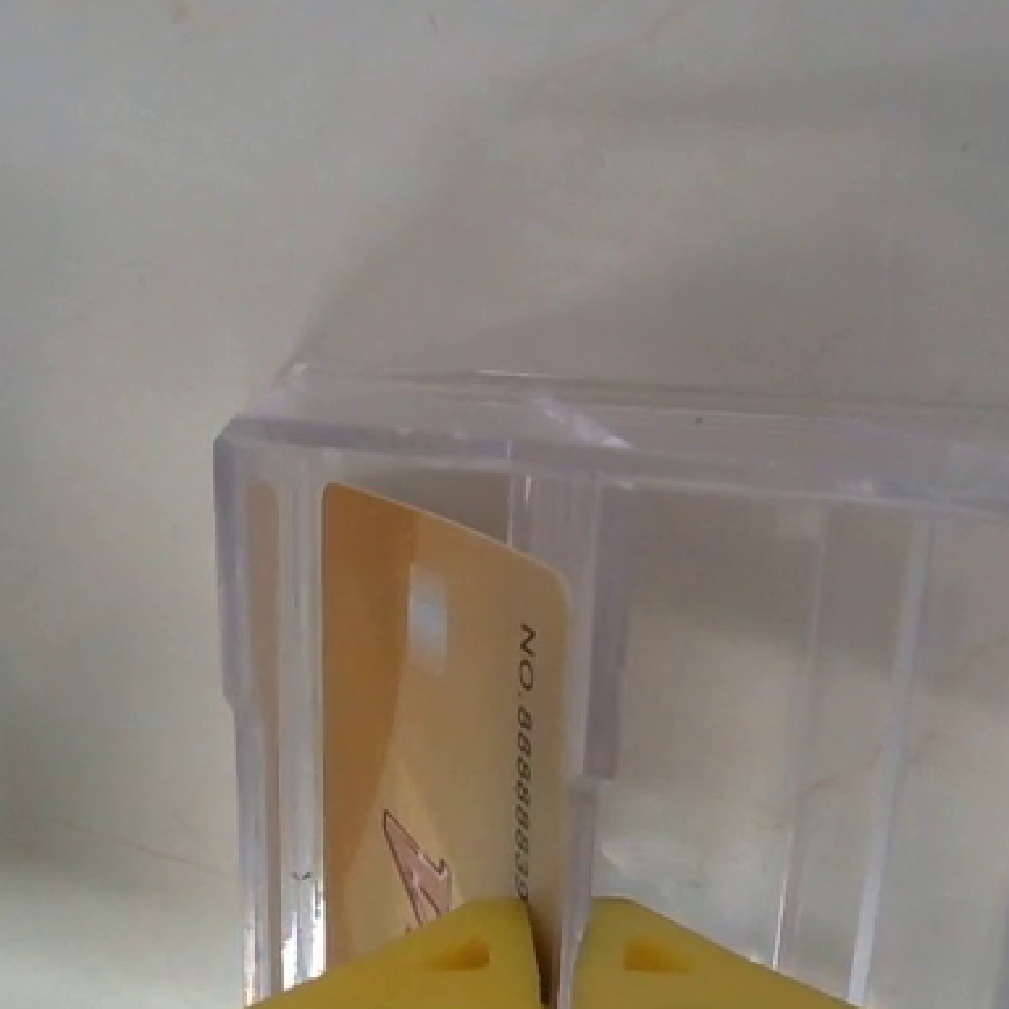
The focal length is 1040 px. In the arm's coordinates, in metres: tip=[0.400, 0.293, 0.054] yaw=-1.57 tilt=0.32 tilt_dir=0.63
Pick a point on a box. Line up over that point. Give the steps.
Box: pixel (913, 666)
Spot straight below the gripper: (615, 797)
Error right in the picture ≈ 0.034 m
Error up in the picture ≈ 0.019 m
Picture right, in the arm's axes = (cos(yaw), sin(yaw)) = (cos(-1.57), sin(-1.57)) = (0.001, -1.000)
Picture up, in the arm's axes = (-sin(yaw), cos(yaw)) = (1.000, 0.001)
Move = error right * picture right + error up * picture up = 0.034 * (0.001, -1.000) + 0.019 * (1.000, 0.001) = (0.019, -0.034) m
New position = tip + move = (0.400, 0.293) + (0.019, -0.034) = (0.419, 0.259) m
Length of the move = sqrt(0.019^2 + (-0.034)^2) = 0.039 m
Lined up before the move (within 0.02 m)? 0.039 >= 0.02, so no
